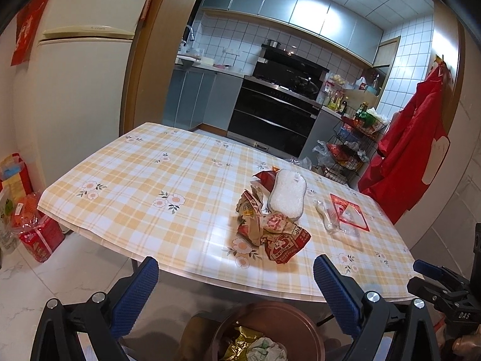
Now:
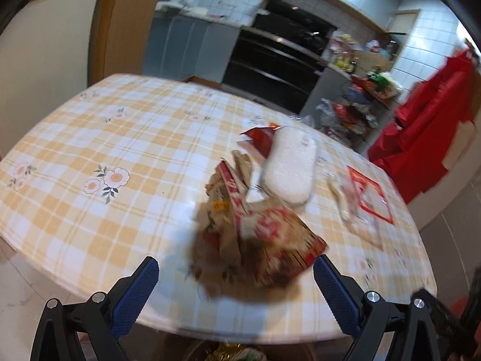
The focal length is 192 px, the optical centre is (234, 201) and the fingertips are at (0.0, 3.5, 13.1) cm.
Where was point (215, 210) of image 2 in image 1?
[245, 214]
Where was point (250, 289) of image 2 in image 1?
[265, 263]
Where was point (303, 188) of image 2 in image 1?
[296, 209]
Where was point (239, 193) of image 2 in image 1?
[258, 206]
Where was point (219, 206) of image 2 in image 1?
[247, 213]
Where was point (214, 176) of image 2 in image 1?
[241, 199]
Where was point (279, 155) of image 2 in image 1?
[279, 189]
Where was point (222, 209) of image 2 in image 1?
[249, 214]
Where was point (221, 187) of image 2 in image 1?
[247, 203]
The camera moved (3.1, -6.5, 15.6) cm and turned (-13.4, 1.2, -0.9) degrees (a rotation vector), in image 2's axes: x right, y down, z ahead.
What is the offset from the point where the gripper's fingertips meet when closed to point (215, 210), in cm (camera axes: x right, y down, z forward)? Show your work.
Match in image 1: (245, 214)
Lens distortion: small
With the camera's turn undone = (245, 214) rotated by (13.4, -1.2, 0.9) degrees = (241, 169)
Shift in y = 169 − 210 = -41 px
Pixels from centre = 169 − 201 = -32 px
Depth = (focal length × move down − pixels from centre × move ahead) ÷ shift = (192 × (-6.5) − (-32) × 15.6) ÷ (-41) = (-1248 − (-499.2)) ÷ (-41) = -748.8 ÷ (-41) = 18.3 cm
Right of the camera = (x − centre x) × depth ÷ focal length = (215 − 234) × 18.3 ÷ 192 = -1.8 cm
Down from the camera = (y − centre y) × depth ÷ focal length = (210 − 201) × 18.3 ÷ 192 = 0.9 cm
Offset = (right, down, depth) − fingertips = (-1.8, 0.9, 18.3) − (0.0, 3.5, 13.1) = (-1.8, -2.6, 5.2) cm
Between the fingers? no
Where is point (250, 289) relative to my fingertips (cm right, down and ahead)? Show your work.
Match in image 1: (265, 263)
Lens distortion: small
With the camera's turn undone = (265, 263) rotated by (13.4, -1.2, 0.9) degrees = (259, 216)
Shift in y = 216 − 289 = -73 px
Pixels from centre = 216 − 201 = 15 px
Depth = (focal length × move down − pixels from centre × move ahead) ÷ shift = (192 × (-6.5) − 15 × 15.6) ÷ (-73) = (-1248 − 234) ÷ (-73) = -1482 ÷ (-73) = 20.3 cm
Right of the camera ≈ 1.8 cm
Down from the camera ≈ 10.0 cm
Offset = (right, down, depth) − fingertips = (1.8, 10.0, 20.3) − (0.0, 3.5, 13.1) = (1.8, 6.5, 7.2) cm
Between the fingers? no
